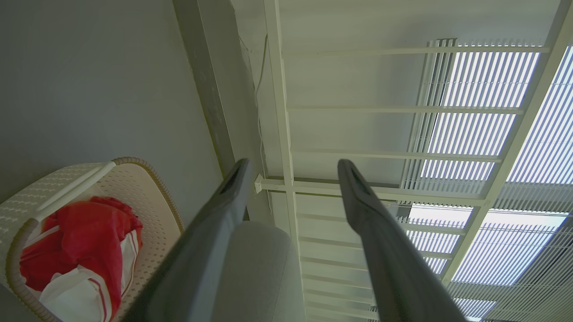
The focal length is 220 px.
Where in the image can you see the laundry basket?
(147,210)

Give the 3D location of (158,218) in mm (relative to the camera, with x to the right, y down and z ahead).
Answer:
(-269, 137, 460)

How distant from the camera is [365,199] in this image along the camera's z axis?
0.267 feet

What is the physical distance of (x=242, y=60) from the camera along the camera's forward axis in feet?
2.858

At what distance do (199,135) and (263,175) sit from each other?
0.498 metres

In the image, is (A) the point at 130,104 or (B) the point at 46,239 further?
(A) the point at 130,104

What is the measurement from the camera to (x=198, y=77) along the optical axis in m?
0.689

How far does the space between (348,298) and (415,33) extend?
1.495 m

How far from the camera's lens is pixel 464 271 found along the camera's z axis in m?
1.219

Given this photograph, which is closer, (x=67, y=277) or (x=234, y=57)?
(x=67, y=277)

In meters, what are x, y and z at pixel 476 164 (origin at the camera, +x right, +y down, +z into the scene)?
(0.750, 0.042, 0.837)

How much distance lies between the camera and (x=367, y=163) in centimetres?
99.9

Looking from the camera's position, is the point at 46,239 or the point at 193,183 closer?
the point at 46,239

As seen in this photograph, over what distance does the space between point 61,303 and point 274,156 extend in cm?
94.7

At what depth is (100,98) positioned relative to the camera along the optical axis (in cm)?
42.2

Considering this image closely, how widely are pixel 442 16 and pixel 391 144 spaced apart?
477mm

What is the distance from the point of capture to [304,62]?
88.8 cm

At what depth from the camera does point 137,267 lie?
0.432 m
